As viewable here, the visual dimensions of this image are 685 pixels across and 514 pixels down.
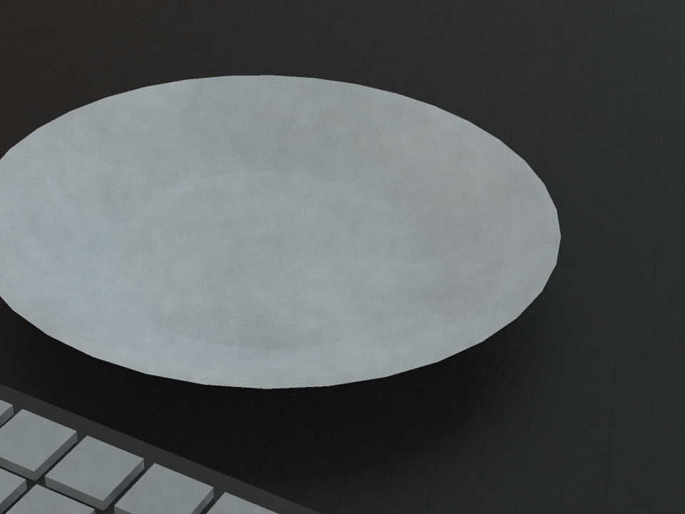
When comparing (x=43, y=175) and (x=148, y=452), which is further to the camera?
(x=43, y=175)

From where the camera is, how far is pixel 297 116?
45.9 cm

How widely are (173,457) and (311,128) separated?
0.172 m

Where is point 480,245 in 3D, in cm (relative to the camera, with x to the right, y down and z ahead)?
(4.2, -0.4, 40.1)

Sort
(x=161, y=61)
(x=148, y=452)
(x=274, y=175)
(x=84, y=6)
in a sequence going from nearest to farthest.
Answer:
1. (x=148, y=452)
2. (x=274, y=175)
3. (x=161, y=61)
4. (x=84, y=6)

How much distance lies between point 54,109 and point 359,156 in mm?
118

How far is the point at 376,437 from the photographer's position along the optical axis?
0.344 m

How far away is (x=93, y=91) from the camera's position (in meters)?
0.499

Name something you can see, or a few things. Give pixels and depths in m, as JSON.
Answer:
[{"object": "plate", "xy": [270, 231], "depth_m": 0.416}]

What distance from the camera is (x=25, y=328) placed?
1.231 feet

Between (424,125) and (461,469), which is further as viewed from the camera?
(424,125)

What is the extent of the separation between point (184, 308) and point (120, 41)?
0.191 m

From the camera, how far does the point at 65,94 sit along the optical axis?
495 millimetres

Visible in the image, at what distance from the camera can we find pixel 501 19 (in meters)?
0.572

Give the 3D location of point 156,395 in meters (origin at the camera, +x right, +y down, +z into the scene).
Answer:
(-0.049, 0.037, 0.353)

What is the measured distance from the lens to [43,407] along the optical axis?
1.069ft

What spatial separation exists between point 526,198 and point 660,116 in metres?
0.118

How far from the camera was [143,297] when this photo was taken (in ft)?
1.258
